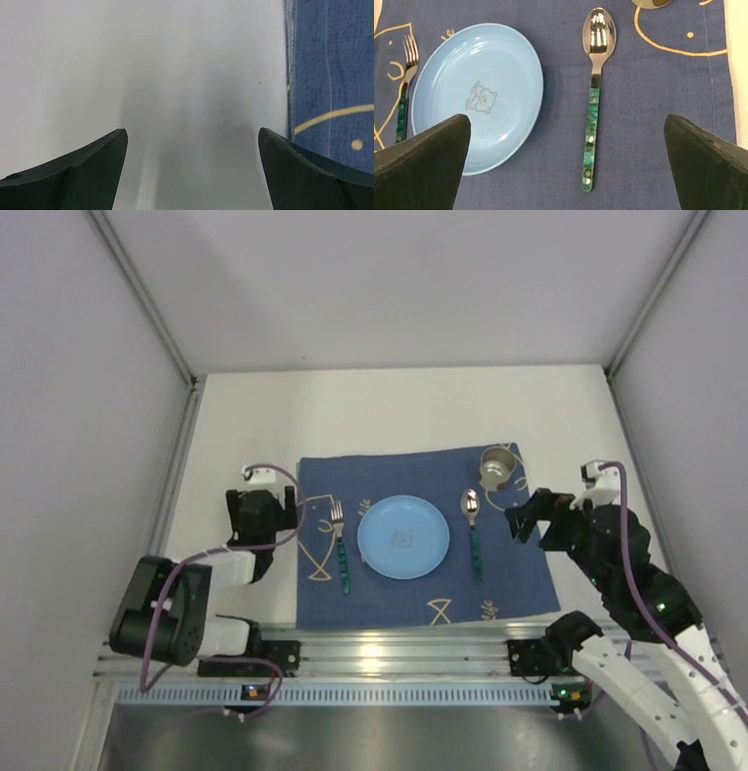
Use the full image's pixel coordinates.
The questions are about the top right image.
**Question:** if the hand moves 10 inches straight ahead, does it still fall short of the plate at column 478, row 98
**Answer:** No.

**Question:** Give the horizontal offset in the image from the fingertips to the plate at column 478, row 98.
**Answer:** 4.9 inches to the left.

